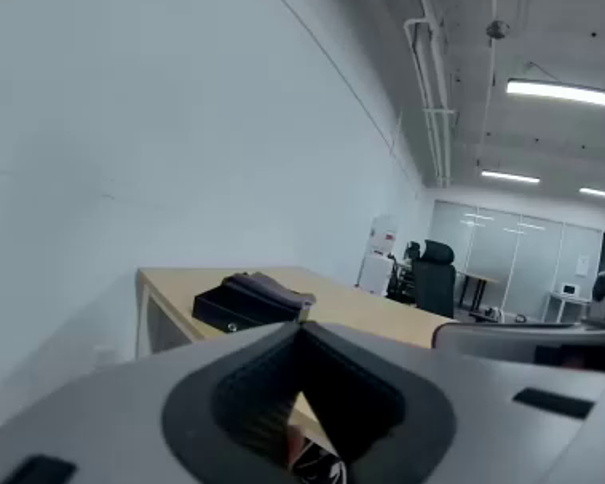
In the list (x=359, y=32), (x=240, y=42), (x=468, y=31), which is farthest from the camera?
(x=468, y=31)

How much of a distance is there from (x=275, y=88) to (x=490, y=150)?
4.995m

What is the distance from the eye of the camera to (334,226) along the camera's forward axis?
1.841 meters

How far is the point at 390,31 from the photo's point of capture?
5.853 feet

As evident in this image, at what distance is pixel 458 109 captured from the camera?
3173mm

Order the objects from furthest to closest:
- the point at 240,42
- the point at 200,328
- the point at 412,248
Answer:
the point at 412,248 > the point at 240,42 > the point at 200,328

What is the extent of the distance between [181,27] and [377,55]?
2011 millimetres

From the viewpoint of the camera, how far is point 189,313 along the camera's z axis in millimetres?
564

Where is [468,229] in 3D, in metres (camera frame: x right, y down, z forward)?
(3.322, -0.177, 4.310)

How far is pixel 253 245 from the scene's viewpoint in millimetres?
1166

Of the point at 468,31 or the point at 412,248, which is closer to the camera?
the point at 468,31

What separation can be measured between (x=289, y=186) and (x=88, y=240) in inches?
37.82

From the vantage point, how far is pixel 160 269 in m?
0.791

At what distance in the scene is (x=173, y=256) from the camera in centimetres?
82.9

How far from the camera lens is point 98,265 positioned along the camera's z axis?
0.615m

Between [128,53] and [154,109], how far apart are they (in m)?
0.194

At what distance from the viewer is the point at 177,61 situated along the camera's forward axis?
611mm

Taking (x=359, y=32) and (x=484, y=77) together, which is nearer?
(x=359, y=32)

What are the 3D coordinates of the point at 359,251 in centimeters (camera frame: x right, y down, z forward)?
(58.7, 10.4, 244.7)

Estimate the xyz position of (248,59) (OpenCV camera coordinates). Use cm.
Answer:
(-22.9, -76.2, 82.6)

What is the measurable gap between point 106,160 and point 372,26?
2398 mm

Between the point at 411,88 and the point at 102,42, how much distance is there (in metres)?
3.413

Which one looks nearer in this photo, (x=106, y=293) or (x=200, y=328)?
(x=200, y=328)
